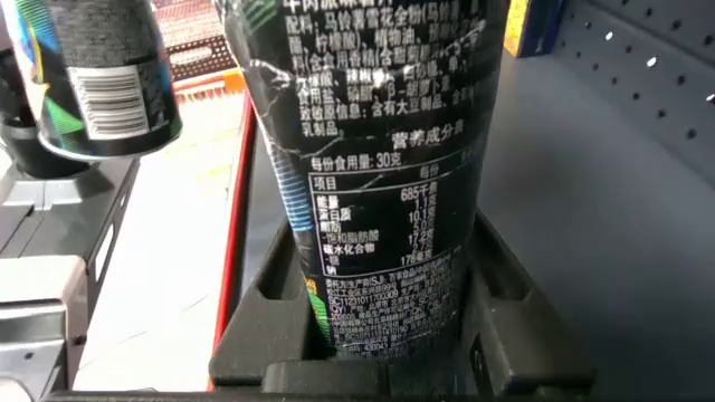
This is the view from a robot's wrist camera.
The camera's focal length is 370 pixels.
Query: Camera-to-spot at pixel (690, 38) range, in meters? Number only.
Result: 0.224
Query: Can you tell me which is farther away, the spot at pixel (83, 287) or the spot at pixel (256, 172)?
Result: spot at pixel (83, 287)
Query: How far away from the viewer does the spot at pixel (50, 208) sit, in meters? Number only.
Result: 0.422
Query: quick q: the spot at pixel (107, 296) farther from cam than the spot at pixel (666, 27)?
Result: yes
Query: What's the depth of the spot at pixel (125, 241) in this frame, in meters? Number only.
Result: 0.465
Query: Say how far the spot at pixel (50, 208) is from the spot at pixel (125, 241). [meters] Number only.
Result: 0.087
